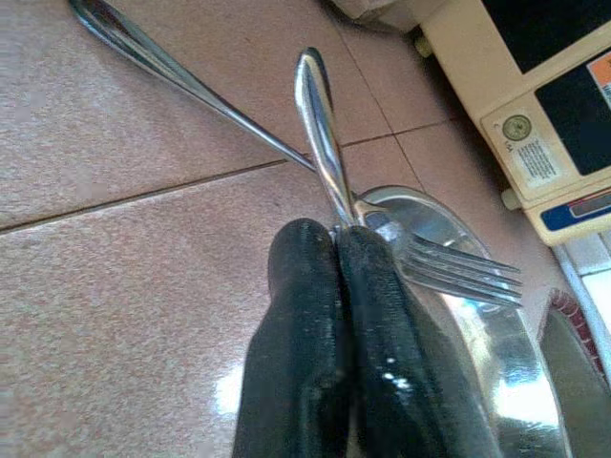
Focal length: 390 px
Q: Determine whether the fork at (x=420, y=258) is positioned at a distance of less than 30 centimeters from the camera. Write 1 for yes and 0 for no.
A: 1
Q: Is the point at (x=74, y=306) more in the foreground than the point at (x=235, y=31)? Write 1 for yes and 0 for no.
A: 1
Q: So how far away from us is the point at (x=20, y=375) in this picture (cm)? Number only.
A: 8.8
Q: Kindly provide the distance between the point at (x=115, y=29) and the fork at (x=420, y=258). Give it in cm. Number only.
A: 13.6
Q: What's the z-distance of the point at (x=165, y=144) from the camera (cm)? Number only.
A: 13.5
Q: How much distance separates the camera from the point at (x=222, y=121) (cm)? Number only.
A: 15.6
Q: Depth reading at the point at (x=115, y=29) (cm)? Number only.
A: 13.1
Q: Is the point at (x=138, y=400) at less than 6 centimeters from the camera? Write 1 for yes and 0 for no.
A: 0
